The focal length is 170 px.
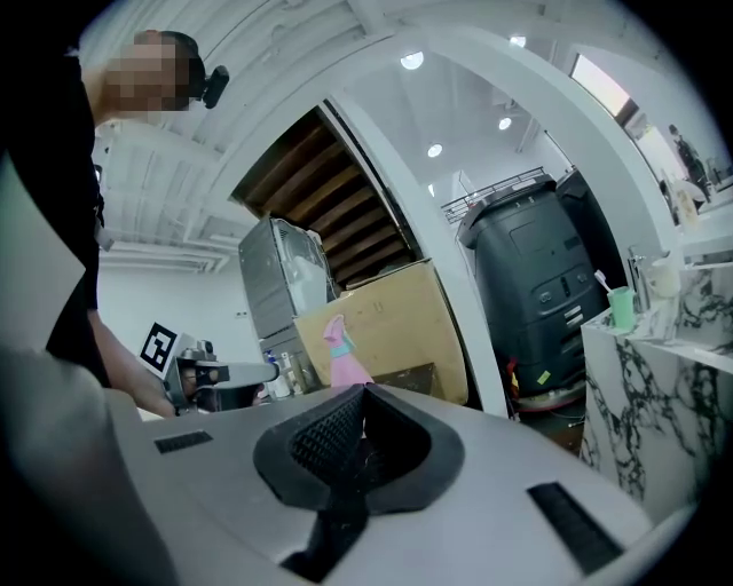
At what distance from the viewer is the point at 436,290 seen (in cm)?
44.5

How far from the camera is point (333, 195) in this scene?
1648 mm

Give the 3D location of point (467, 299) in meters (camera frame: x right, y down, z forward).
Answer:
(0.363, 0.003, 0.582)

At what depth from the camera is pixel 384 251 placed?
2.301 meters

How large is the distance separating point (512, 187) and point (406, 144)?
5.585 m

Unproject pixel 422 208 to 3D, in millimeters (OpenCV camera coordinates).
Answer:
(218, -364, 638)

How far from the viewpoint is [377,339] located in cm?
50.4

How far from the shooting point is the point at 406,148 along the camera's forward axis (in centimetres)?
425.7

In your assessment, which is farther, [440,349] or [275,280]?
[275,280]

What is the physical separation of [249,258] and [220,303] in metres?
1.621

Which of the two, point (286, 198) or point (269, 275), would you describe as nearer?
point (269, 275)

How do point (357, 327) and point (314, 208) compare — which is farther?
point (314, 208)

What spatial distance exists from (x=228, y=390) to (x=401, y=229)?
2.212 m

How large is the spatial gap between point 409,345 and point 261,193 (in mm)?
2064

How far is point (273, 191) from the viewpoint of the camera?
156.3 centimetres

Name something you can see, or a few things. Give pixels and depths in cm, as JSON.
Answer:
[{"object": "spray bottle", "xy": [343, 357], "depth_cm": 26.7}]

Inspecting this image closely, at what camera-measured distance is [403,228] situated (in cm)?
210.7

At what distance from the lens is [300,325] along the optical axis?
622mm
